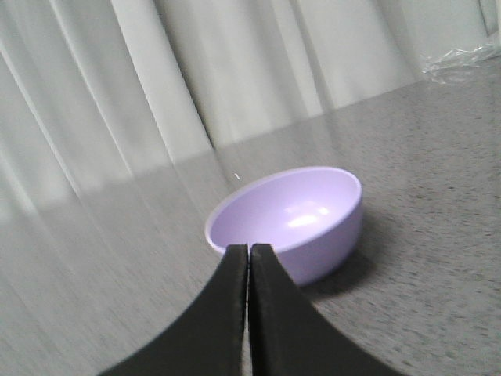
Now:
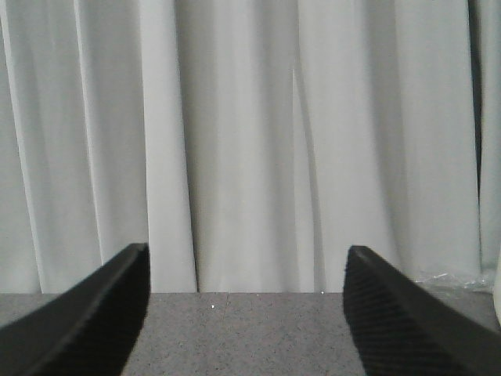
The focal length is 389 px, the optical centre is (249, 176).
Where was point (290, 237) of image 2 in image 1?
[284, 67]
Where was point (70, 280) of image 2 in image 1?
[97, 174]
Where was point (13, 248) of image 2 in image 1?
[36, 160]
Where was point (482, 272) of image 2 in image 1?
[489, 36]
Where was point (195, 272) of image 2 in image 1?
[206, 131]
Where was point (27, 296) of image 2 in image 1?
[63, 200]
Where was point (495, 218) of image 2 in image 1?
out of view
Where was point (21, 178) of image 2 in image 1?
[17, 89]
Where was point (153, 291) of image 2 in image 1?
[174, 159]
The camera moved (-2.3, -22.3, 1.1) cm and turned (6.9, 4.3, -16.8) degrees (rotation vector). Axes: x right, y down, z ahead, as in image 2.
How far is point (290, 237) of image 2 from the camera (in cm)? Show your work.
Same point in image 1: (284, 67)
Lens distortion: small
With the camera's turn undone = (284, 67) rotated by (-6.9, -4.3, 16.8) degrees = (277, 126)
Shift in y = 126 − 237 = -111 px
Pixels from centre = 126 − 176 = -50 px
Depth = (focal length × move down − pixels from centre × move ahead) ÷ shift = (389 × (-22.3) − (-50) × 1.1) ÷ (-111) = (-8674.7 − (-55)) ÷ (-111) = -8619.7 ÷ (-111) = 77.7 cm
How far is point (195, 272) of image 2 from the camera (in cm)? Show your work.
Same point in image 1: (206, 131)
Lens distortion: small
With the camera's turn undone = (206, 131) rotated by (-6.9, -4.3, 16.8) degrees = (185, 162)
Shift in y = 162 − 272 = -110 px
Pixels from centre = 162 − 176 = -14 px
Depth = (focal length × move down − pixels from centre × move ahead) ÷ shift = (389 × (-22.3) − (-14) × 1.1) ÷ (-110) = (-8674.7 − (-15.4)) ÷ (-110) = -8659.3 ÷ (-110) = 78.7 cm
